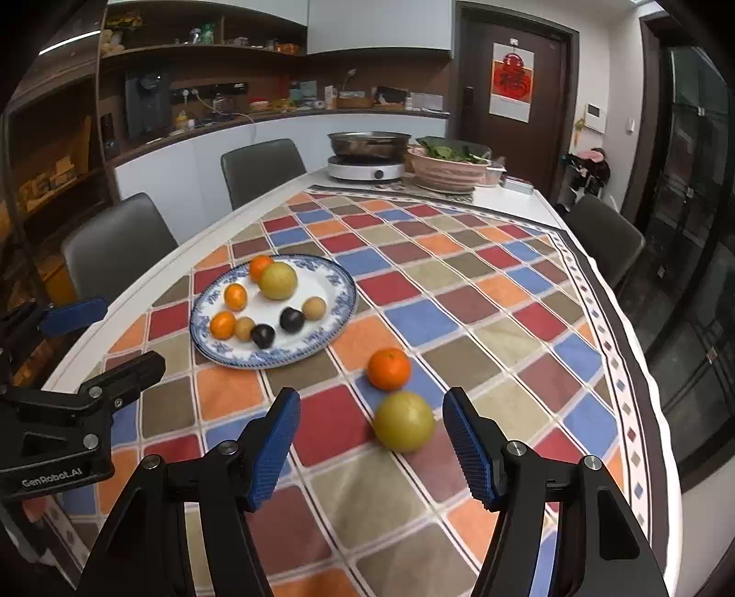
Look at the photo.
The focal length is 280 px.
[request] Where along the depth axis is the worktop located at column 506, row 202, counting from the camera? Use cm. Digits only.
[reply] 73.5
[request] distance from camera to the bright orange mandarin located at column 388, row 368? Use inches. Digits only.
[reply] 9.6
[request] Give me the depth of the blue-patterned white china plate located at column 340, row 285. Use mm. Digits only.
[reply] 364
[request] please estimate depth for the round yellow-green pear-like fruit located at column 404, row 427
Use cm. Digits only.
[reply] 19.3
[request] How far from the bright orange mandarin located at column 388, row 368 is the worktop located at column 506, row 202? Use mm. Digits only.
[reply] 737
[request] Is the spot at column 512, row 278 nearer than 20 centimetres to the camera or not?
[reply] Nope
